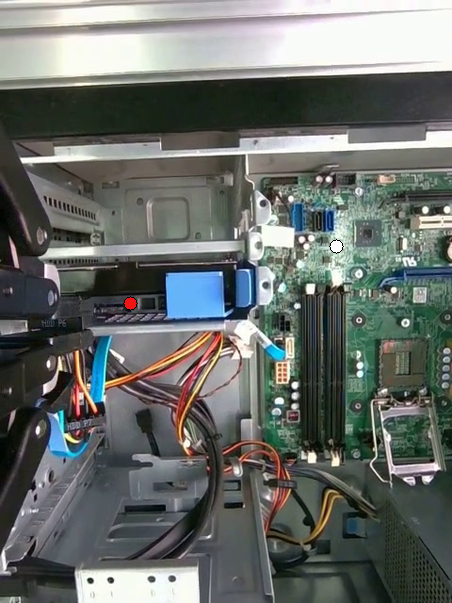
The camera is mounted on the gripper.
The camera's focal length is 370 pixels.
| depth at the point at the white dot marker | 304 mm |
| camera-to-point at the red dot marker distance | 173 mm |
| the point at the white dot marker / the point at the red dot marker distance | 194 mm |
